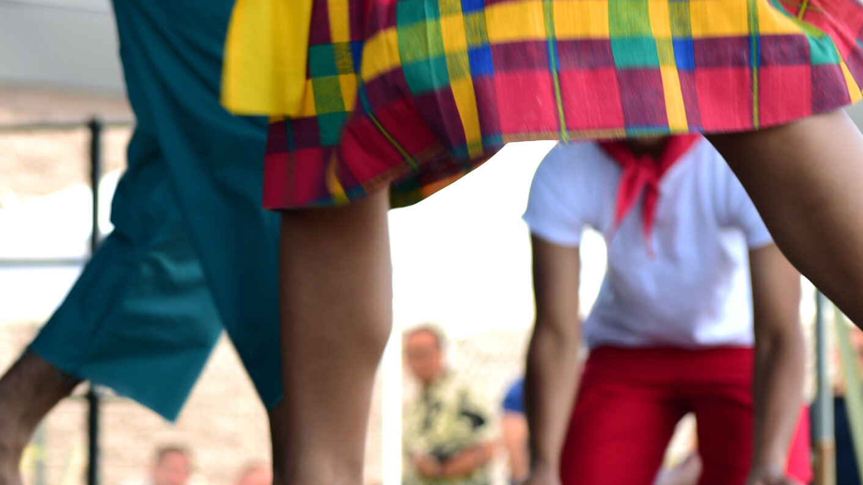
the white polo shirt depth from viewpoint = 13.3 feet.
width of the white polo shirt in scene = 1.5 feet.
line length the white polo shirt at pixel [673, 258] to the red pants at pixel [646, 429] = 1.3 feet.
